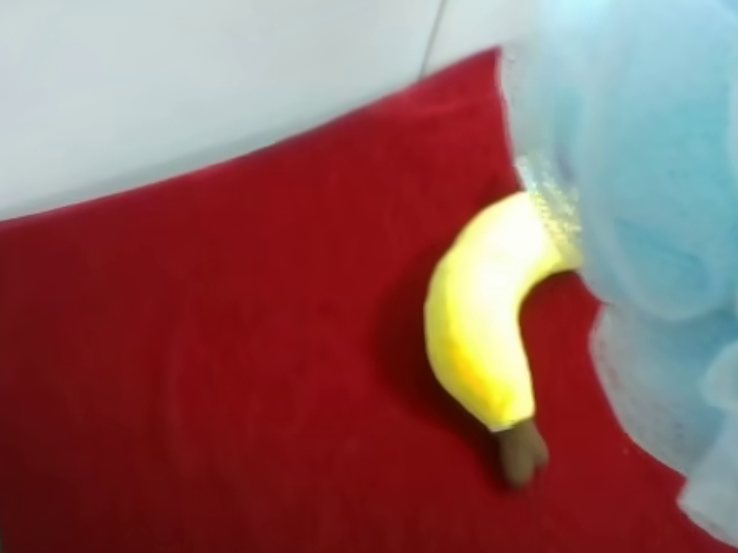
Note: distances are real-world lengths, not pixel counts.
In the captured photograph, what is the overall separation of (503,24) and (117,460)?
0.385 meters

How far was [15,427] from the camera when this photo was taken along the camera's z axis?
0.436 meters

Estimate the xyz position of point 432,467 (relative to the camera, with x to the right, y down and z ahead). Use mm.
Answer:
(29, 87, 465)

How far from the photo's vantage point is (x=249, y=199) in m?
0.550

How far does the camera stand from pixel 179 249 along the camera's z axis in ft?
1.695

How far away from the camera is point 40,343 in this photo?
1.526 feet

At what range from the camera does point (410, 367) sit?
49.9 centimetres

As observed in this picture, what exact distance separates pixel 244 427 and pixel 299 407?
0.092ft

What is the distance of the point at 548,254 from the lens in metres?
0.526

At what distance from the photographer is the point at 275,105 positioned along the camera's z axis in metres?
0.592

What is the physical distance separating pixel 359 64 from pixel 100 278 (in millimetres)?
210

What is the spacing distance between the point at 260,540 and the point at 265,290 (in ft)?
0.438

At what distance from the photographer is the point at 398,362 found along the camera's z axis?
1.639 ft

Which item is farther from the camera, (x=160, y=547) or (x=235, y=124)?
(x=235, y=124)

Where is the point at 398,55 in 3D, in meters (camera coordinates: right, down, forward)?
(0.018, -0.135, 0.623)

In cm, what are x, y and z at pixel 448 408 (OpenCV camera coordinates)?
(3.8, 6.4, 48.7)

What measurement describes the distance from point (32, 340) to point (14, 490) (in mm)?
75

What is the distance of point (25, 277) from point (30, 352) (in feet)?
0.144

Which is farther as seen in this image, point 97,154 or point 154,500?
point 97,154

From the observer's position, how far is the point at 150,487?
431 millimetres
